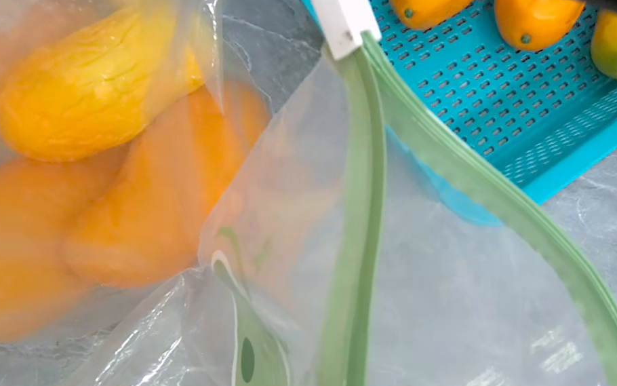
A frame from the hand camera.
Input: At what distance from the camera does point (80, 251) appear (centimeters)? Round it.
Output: about 25 cm
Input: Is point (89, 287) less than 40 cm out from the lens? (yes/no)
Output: yes
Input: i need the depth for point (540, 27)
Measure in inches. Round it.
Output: about 13 in
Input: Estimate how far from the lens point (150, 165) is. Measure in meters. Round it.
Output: about 0.27 m
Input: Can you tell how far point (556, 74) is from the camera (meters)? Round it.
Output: about 0.37 m
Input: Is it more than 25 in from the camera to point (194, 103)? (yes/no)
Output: no
